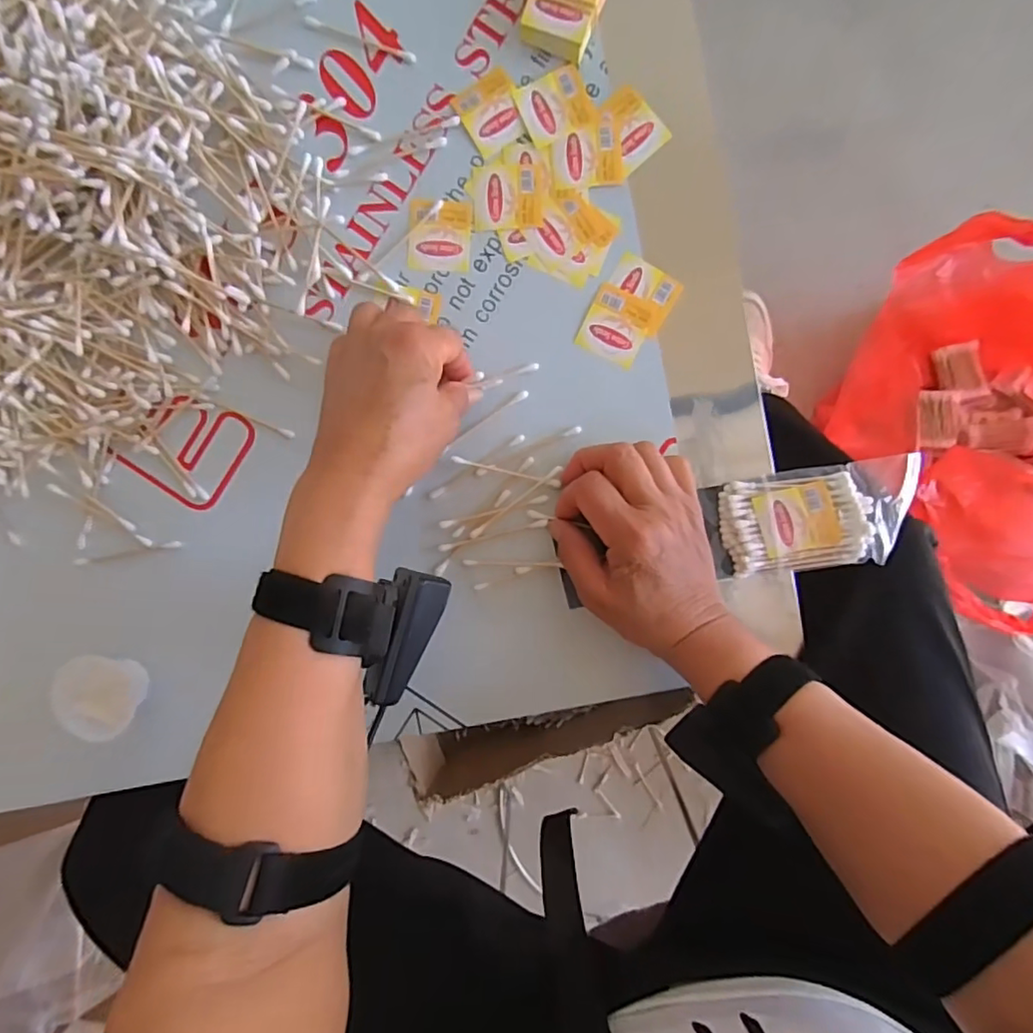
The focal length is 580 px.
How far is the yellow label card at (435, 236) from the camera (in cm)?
37.1
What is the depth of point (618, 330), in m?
0.37
